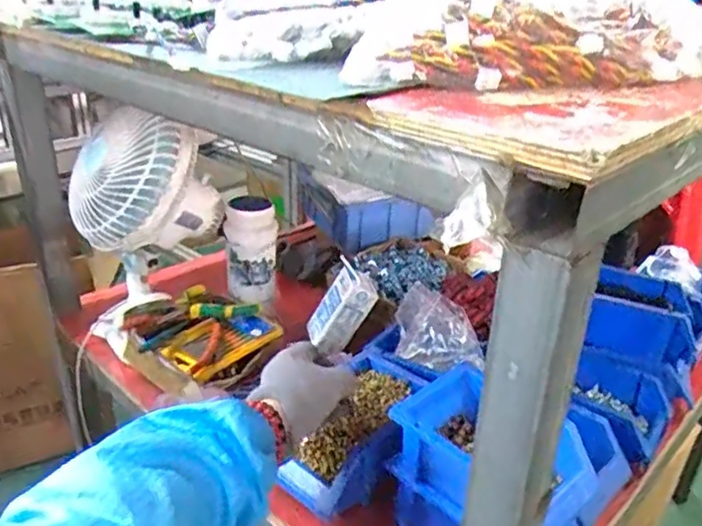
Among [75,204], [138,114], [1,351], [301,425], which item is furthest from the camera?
[1,351]

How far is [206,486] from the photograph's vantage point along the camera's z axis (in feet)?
1.319

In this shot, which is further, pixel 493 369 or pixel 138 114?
pixel 138 114

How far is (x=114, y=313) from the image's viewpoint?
0.868 m

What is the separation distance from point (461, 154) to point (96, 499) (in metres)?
0.272

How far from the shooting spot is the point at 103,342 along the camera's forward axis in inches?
35.09

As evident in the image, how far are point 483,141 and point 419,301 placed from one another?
48.3 cm

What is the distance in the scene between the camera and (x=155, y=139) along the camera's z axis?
0.752m

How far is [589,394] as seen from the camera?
738mm

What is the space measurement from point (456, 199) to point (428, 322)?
46.3 centimetres

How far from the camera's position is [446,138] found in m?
0.331

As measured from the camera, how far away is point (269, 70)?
447mm

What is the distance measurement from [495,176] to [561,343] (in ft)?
0.314

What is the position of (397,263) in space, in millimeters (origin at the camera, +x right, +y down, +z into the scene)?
(71, 1, 951)

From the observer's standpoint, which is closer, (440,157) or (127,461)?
(440,157)

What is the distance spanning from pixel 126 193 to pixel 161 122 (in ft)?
0.329

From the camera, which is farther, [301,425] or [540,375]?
[301,425]

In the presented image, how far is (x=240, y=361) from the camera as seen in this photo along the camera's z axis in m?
0.777

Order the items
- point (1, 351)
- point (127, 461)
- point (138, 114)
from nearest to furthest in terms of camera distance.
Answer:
1. point (127, 461)
2. point (138, 114)
3. point (1, 351)

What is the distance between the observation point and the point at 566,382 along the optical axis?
1.154ft

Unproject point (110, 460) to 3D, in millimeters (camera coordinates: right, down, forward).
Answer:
(-142, 116, 365)

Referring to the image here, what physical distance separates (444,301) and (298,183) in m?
0.478

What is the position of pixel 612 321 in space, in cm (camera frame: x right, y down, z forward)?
(29.6, 6.6, 70.3)
